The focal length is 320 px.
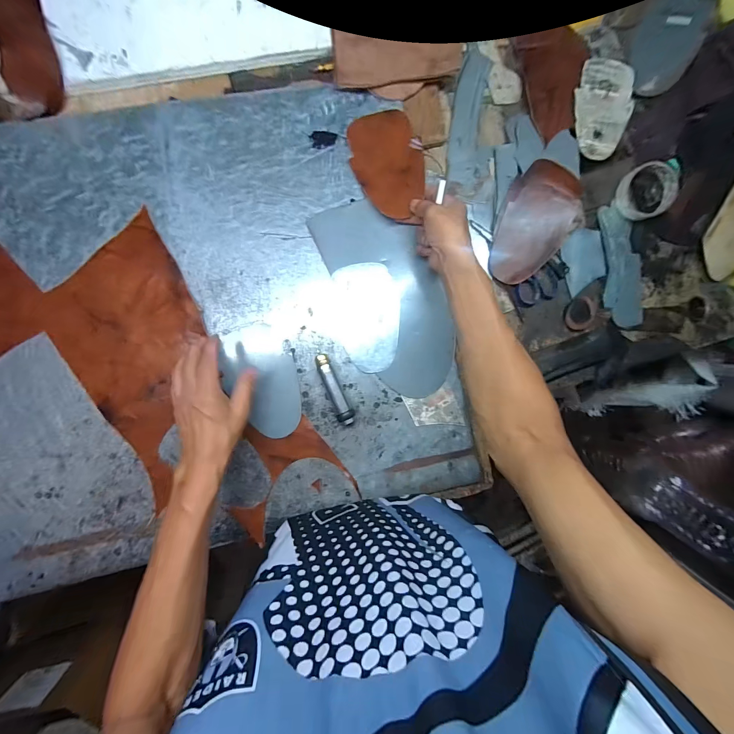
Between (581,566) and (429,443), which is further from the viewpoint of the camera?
(429,443)

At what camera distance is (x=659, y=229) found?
22.50 inches

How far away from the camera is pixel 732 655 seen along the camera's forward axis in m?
0.159

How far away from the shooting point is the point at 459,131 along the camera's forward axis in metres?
0.514

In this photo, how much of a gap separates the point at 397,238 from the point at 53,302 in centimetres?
48.7

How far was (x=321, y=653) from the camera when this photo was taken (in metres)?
0.234

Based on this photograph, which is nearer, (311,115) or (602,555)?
(602,555)

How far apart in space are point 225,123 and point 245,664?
2.025ft

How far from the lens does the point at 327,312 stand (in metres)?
0.479

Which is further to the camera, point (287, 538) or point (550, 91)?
point (550, 91)

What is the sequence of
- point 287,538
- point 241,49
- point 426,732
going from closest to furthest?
point 426,732, point 287,538, point 241,49

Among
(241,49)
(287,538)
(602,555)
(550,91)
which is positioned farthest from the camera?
(550,91)

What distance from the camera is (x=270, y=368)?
47.3 centimetres

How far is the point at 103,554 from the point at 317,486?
307 mm

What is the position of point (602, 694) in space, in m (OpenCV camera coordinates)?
(0.112, 0.155, 0.152)

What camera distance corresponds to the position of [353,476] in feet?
1.573

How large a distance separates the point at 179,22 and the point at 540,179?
1.837 feet

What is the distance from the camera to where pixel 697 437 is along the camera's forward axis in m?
1.396

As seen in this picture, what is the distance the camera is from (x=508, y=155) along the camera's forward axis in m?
0.517

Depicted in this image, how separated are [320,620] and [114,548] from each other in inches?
14.60

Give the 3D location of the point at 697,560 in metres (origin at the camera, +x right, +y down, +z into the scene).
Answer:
(1.239, 0.724, 1.205)

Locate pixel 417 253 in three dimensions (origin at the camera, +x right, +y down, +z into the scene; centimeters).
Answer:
(7.5, -16.7, 47.5)

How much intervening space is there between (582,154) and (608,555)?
0.590 m
